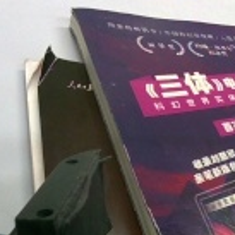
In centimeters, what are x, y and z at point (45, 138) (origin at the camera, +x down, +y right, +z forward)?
(0.9, -2.8, 15.5)

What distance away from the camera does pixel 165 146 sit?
163 mm

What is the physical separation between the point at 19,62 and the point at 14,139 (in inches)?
1.89

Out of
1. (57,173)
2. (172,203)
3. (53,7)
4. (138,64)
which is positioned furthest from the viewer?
(53,7)

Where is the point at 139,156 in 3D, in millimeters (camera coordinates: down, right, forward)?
(16, 10, 154)

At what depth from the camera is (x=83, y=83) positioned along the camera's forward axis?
0.186 meters

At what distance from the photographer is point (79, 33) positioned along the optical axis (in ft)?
0.677

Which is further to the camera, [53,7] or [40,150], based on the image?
[53,7]

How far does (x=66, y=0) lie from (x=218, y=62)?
0.100m

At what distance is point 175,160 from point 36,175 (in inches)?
2.24

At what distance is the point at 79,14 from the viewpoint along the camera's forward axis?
214 millimetres

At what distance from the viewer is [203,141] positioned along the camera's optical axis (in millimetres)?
172

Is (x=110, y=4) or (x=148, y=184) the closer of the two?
(x=148, y=184)

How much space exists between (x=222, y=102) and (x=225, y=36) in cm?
6.9

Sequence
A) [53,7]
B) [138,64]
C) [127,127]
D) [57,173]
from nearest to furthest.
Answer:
[57,173] < [127,127] < [138,64] < [53,7]

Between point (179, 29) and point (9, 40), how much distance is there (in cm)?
10.0

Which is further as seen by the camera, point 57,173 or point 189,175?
point 189,175

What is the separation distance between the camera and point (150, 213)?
13.5 centimetres

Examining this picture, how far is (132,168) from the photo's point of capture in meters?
0.148

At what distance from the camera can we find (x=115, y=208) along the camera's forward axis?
5.59 inches

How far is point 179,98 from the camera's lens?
189 mm

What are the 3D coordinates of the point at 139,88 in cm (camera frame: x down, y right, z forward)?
(-1.4, 1.2, 18.5)

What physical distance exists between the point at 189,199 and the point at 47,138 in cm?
6.2
